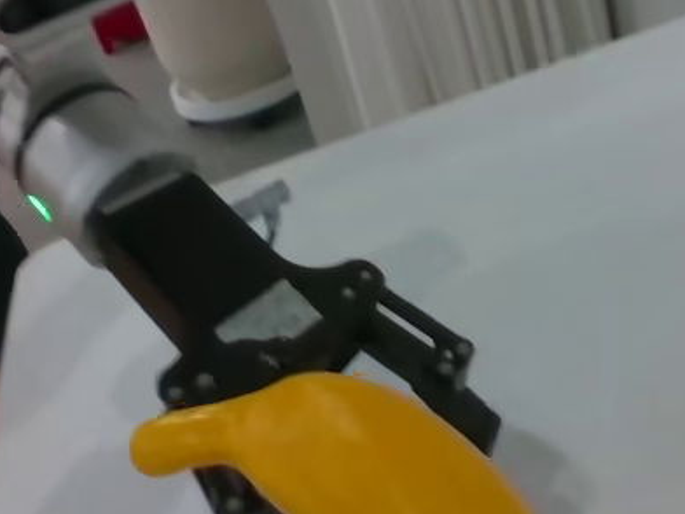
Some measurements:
Estimate how far from the lens pixel (242, 497) is. In centimeters, please. Answer in JSON. Answer: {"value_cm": 31.9}
depth from camera for pixel (158, 16)
In centimeters, please. Answer in JSON. Answer: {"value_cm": 246.7}
How far is pixel (469, 49) from me, looking through this camera? In centimeters, please. Answer in JSON. Answer: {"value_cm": 171.8}
When you look at this photo, can you tell me which of the two, pixel (574, 444) or pixel (70, 20), is positioned farther away from the camera that took it? Answer in JSON. Answer: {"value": "pixel (574, 444)"}
What distance is pixel (193, 133) from the camera at? In centimeters, please. Answer in JSON. Answer: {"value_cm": 258.0}
Guess how far pixel (642, 334) is from the lens. In centimeters, please. Answer in JSON. Answer: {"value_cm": 46.6}
